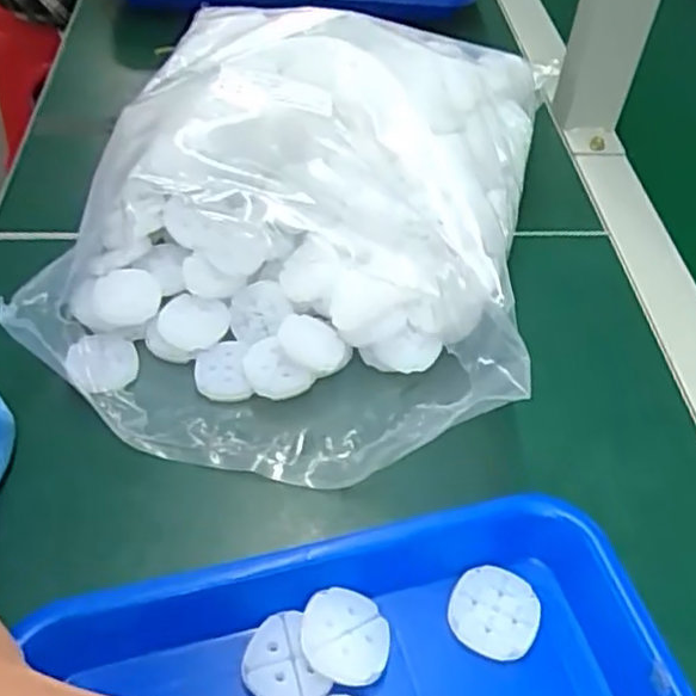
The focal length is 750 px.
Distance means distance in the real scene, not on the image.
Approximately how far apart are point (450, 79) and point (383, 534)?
0.288 m

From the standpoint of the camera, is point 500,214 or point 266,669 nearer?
point 266,669

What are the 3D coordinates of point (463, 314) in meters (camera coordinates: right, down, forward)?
(0.060, -0.017, 0.393)

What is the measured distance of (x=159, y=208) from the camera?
425mm

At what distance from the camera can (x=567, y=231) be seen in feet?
1.614

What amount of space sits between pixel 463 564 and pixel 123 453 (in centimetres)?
17.1

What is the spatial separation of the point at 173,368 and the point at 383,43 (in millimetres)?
243

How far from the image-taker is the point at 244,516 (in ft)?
1.141

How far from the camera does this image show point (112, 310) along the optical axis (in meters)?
0.411

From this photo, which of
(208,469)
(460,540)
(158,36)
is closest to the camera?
(460,540)

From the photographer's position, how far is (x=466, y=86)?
0.466 m

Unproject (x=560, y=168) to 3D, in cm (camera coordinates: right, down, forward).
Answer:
(13.9, -11.7, 49.2)

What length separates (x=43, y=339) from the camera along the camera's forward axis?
1.217 feet

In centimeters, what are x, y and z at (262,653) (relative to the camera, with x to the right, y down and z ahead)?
(-3.3, 11.8, 29.4)

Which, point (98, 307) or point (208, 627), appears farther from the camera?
point (98, 307)

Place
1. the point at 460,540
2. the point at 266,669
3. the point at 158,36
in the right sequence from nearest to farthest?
the point at 266,669 → the point at 460,540 → the point at 158,36

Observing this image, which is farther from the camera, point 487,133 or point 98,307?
point 487,133

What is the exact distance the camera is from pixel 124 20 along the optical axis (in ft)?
2.203

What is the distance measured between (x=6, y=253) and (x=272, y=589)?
301mm

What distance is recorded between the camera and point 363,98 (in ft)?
1.374

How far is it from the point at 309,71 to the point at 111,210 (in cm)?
13.7

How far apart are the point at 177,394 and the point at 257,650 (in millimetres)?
149

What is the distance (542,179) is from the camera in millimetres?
487
